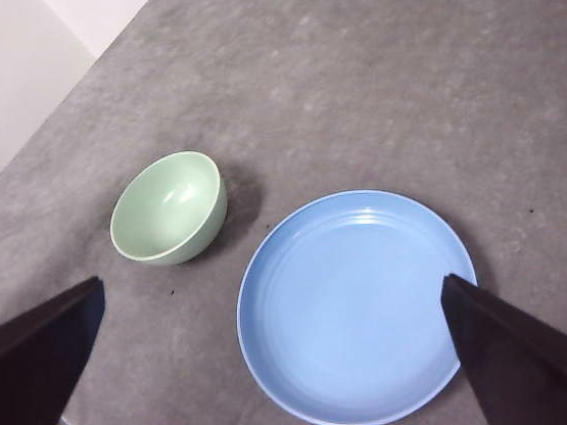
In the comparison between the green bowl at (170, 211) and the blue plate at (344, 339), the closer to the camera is the blue plate.
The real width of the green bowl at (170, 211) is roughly 0.133m.
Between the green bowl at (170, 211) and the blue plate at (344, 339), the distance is 0.273m.
